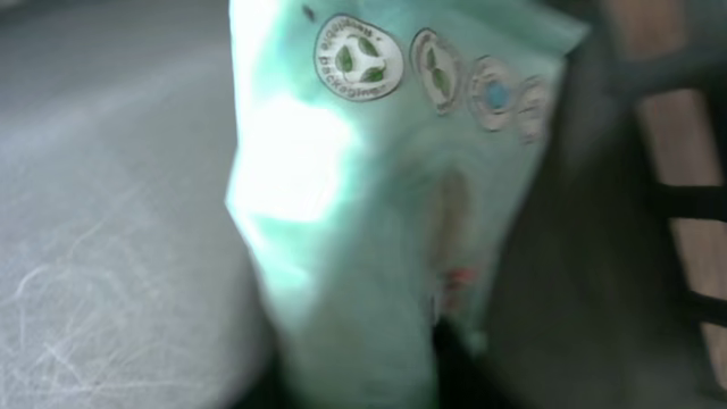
does the pale green packet at (375, 205) sit further than 5cm away from the lens
Return JSON.

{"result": true}

Estimate depth: point (399, 214). [centimetres] Return JSON.

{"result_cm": 7.8}

Measure the straight-line distance from point (9, 132) to point (70, 319). [centimetres] Return JSON.

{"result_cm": 4.5}

